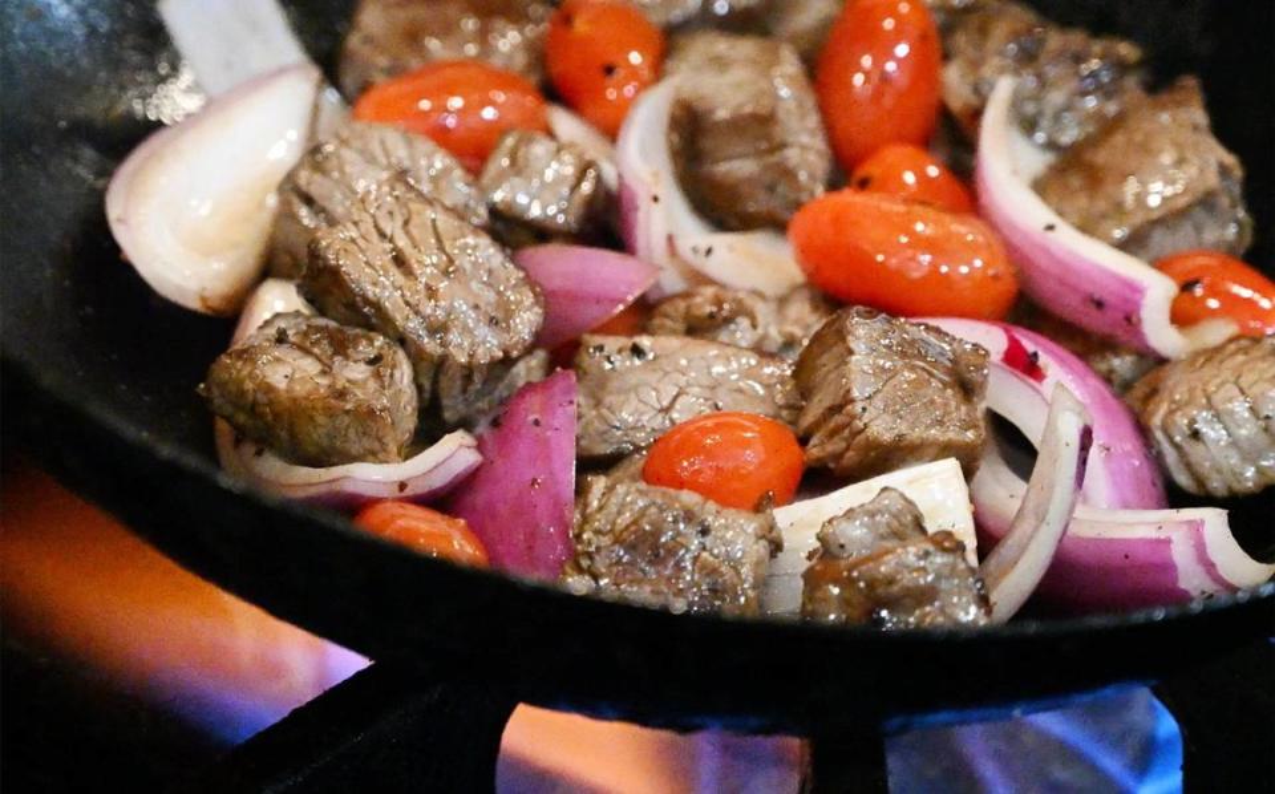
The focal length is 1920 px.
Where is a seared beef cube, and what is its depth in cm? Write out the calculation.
Location: (424, 286)
Edges: (315, 238), (535, 333)
Span in pixels = √((535 - 315)² + (333 - 238)²) = 240 px
True span ≈ 3.2 cm
Depth = focal length · true span / span in pixels = 1920 · 3.2 / 240 = 25.6 cm
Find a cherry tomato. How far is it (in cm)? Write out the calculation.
Location: (902, 256)
Edges: (788, 227), (1016, 286)
Span in pixels = √((1016 - 788)² + (286 - 227)²) = 236 px
True span ≈ 3.3 cm
Depth = focal length · true span / span in pixels = 1920 · 3.3 / 236 = 26.8 cm
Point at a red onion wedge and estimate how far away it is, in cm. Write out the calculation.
Location: (1073, 252)
Edges: (980, 125), (1172, 356)
Span in pixels = √((1172 - 980)² + (356 - 125)²) = 300 px
True span ≈ 4.2 cm
Depth = focal length · true span / span in pixels = 1920 · 4.2 / 300 = 26.9 cm
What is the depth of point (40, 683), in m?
0.240
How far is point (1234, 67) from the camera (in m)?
0.308
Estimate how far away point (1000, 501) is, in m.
0.249
